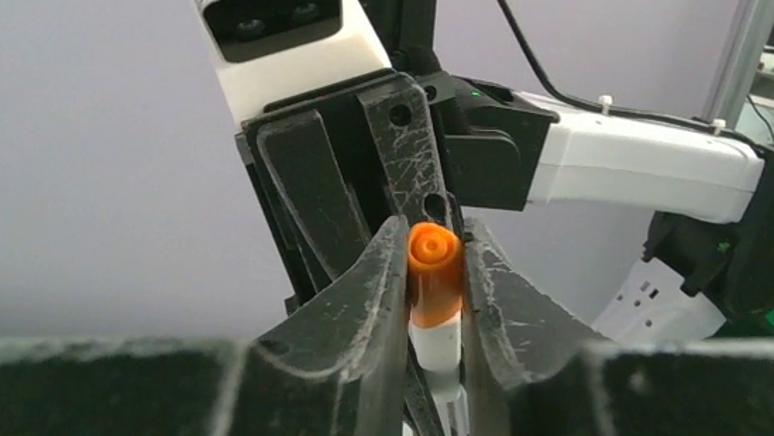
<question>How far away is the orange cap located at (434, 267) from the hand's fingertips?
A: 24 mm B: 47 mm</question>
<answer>A: 24 mm</answer>
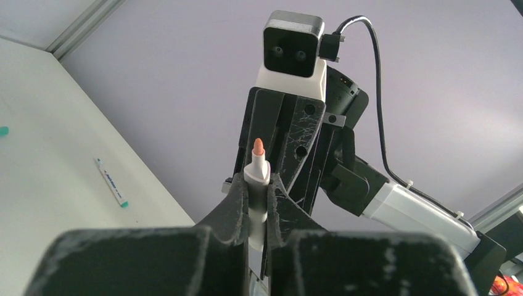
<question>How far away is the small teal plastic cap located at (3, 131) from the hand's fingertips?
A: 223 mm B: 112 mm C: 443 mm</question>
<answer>C: 443 mm</answer>
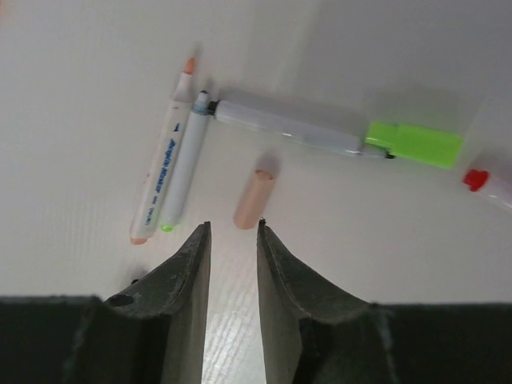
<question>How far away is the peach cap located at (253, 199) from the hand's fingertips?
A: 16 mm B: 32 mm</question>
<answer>B: 32 mm</answer>
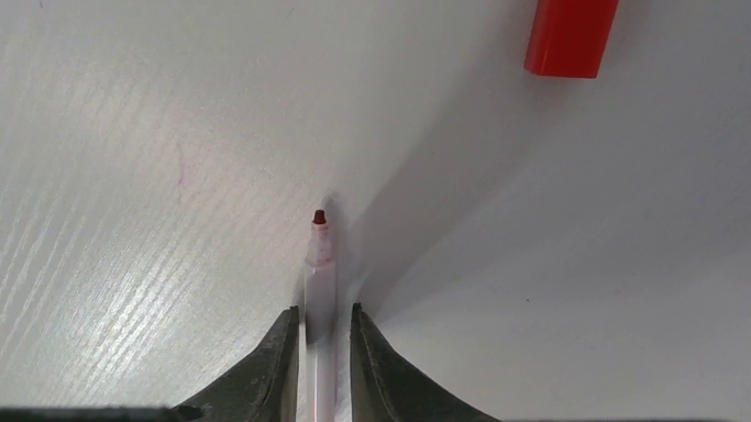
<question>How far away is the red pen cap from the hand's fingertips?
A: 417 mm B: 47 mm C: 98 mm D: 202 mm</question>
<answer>C: 98 mm</answer>
